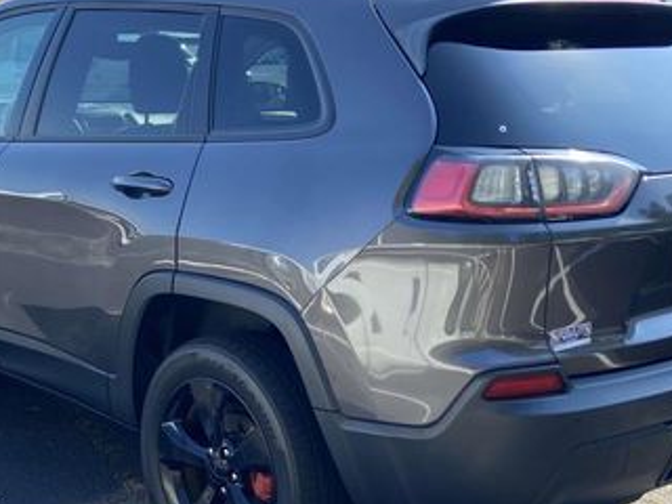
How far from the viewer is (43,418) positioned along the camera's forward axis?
201 inches

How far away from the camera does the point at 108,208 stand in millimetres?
3811

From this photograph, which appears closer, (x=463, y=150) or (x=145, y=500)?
(x=463, y=150)

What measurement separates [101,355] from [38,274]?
0.40m

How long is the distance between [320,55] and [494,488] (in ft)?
4.17

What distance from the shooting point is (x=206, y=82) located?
370cm

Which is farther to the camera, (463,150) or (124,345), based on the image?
(124,345)

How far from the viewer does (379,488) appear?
124 inches

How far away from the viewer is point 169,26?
391 cm

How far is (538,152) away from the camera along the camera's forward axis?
3038 millimetres

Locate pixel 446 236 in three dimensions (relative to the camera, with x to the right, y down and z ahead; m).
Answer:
(0.27, -0.04, 2.96)

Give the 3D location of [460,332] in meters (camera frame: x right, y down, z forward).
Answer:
(0.30, 0.20, 2.96)

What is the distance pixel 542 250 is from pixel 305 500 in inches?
37.8

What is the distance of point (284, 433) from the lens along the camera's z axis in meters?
3.29

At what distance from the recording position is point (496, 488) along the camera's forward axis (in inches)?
119

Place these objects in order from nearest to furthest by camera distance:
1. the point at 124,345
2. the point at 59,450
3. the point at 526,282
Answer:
the point at 526,282
the point at 124,345
the point at 59,450

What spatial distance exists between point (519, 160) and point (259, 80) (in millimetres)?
934

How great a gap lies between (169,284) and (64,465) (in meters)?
1.37

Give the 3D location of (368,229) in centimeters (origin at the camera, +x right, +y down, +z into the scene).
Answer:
(8, -6, 307)

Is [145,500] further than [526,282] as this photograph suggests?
Yes

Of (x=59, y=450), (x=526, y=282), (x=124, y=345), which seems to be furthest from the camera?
(x=59, y=450)

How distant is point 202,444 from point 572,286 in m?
1.29

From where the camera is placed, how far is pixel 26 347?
430 centimetres
